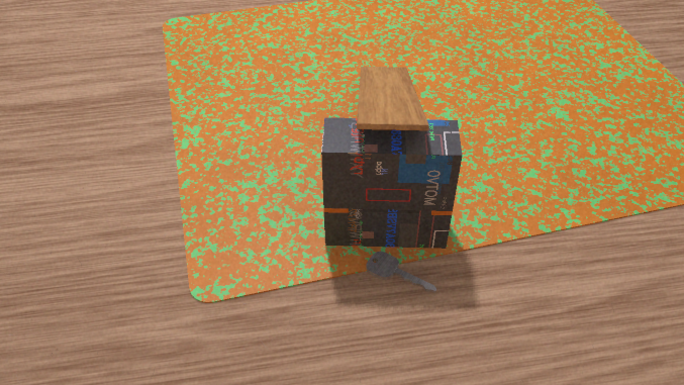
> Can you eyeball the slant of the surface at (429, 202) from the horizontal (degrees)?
90
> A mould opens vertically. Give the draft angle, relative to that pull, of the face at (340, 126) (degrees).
90
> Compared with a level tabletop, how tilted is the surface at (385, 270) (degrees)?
1
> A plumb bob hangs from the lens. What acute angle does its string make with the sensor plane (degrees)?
45
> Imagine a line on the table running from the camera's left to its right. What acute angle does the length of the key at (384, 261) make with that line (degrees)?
32
